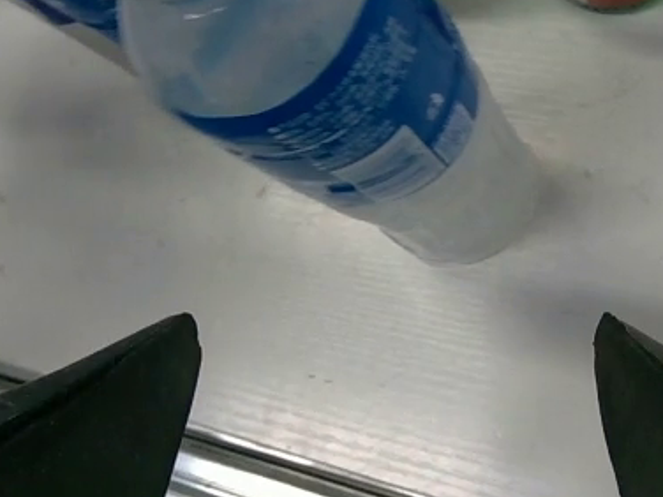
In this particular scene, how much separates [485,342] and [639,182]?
0.09 meters

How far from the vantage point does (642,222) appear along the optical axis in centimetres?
25.4

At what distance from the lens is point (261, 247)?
1.067ft

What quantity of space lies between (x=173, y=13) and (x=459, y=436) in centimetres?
19.8

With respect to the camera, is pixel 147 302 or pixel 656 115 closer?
pixel 656 115

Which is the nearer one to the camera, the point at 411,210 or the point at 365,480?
the point at 411,210

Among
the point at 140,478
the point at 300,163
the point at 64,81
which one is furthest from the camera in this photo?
the point at 64,81

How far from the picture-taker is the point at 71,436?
0.10m

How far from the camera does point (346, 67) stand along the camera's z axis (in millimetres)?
137

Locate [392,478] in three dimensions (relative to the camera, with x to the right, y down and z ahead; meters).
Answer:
(0.025, 0.093, 0.278)

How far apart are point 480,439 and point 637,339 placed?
15.7cm

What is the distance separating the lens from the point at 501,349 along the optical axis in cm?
26.9

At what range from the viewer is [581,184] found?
10.50 inches

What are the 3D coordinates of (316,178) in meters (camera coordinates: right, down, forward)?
(-0.003, -0.017, 0.171)

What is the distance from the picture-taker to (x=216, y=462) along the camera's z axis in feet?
1.02

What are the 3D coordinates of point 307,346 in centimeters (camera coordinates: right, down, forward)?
(-1.0, 4.3, 30.6)

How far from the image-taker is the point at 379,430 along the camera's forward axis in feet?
0.93

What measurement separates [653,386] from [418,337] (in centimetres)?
18.0

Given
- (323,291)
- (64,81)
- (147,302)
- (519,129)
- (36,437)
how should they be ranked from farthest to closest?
(64,81)
(147,302)
(323,291)
(519,129)
(36,437)

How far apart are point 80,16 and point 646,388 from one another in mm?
194

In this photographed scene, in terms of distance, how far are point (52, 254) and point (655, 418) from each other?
1.108 ft

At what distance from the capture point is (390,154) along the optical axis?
0.17 meters

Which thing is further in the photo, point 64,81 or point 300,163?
point 64,81
